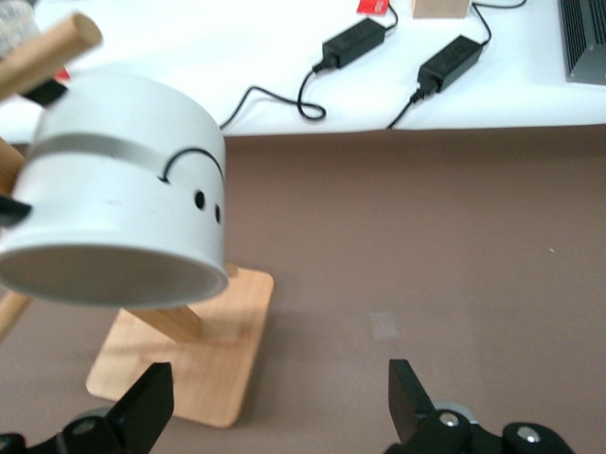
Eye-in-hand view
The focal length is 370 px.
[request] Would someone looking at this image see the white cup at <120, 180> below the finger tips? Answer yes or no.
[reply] no
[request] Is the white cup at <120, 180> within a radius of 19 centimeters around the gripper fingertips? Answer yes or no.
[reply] yes
